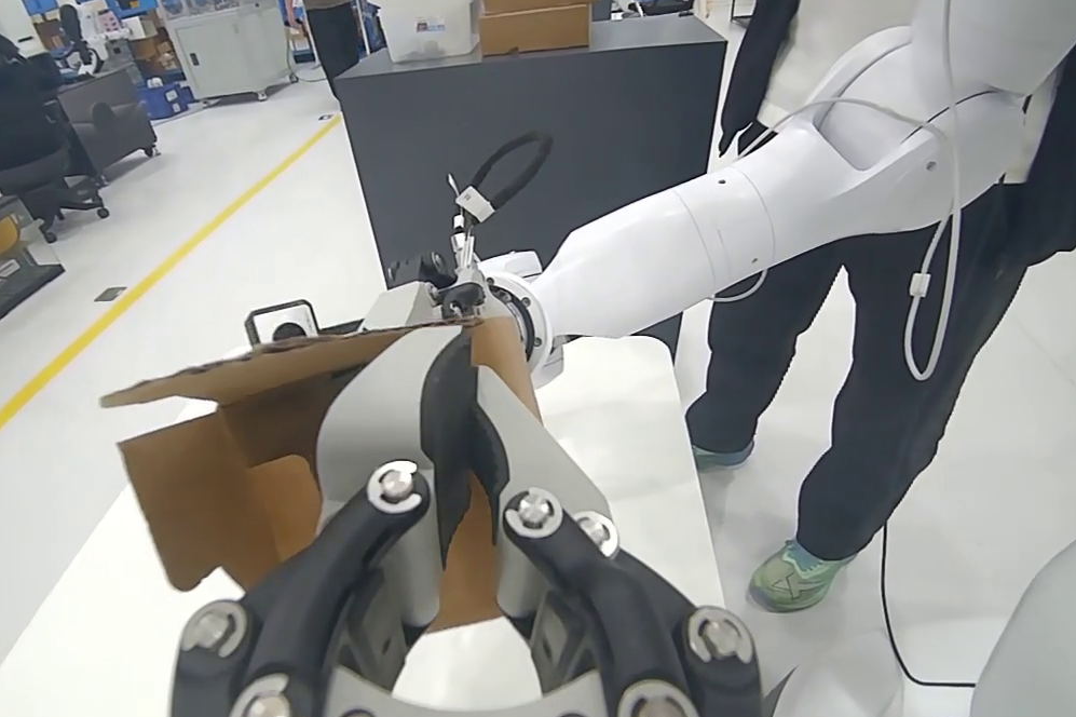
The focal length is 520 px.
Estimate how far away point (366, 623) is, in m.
0.080
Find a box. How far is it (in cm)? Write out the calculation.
Pixel: (556, 27)
Opposite edges: (479, 35), (590, 25)
Apparent size = sqrt((590 - 479)^2 + (35 - 25)^2) = 111 px
Actual size: about 20.9 cm
Depth = focal length * actual size / apparent size = 520 * 20.9 / 111 = 97.9 cm
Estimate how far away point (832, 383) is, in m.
1.432
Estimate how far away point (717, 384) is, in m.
1.098
